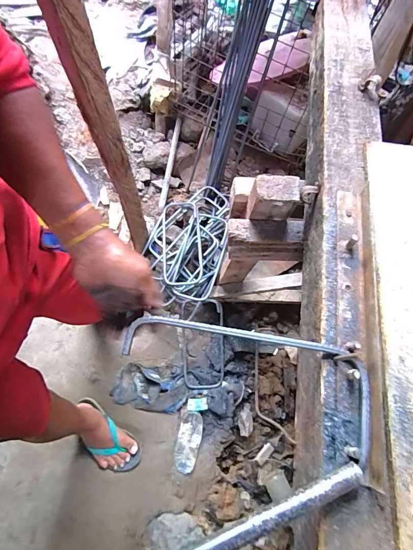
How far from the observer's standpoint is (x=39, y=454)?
110.7 centimetres

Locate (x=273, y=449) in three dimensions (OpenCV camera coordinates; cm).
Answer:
(23.1, 59.6, 118.9)

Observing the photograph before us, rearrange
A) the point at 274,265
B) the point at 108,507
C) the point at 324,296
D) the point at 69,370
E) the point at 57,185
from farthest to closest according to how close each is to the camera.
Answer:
the point at 274,265 → the point at 69,370 → the point at 108,507 → the point at 324,296 → the point at 57,185

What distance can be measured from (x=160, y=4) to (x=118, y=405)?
1.447 m

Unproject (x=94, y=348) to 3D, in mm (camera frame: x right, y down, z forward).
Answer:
(-388, 252, 1206)

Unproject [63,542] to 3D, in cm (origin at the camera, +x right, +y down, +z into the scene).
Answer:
(-40.0, 74.9, 102.6)

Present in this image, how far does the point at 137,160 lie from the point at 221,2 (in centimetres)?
87.3

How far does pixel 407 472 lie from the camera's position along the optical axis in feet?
1.247

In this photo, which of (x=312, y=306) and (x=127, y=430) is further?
(x=127, y=430)

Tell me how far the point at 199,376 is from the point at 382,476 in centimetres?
88.7

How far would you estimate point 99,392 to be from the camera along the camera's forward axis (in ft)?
3.773

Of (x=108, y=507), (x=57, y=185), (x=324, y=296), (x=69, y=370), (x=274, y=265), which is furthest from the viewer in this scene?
(x=274, y=265)

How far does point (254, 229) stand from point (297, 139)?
2.403 ft

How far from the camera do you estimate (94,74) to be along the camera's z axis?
0.558m

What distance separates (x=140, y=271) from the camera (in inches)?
16.37

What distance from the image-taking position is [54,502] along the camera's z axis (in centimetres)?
106.4

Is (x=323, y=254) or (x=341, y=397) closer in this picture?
(x=341, y=397)

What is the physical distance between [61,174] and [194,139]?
3.748 feet

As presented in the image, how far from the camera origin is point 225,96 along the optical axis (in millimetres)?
1251

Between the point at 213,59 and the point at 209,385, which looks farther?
the point at 213,59

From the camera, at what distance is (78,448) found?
1113 millimetres

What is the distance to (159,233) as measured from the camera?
4.097 ft

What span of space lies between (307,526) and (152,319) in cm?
30.7
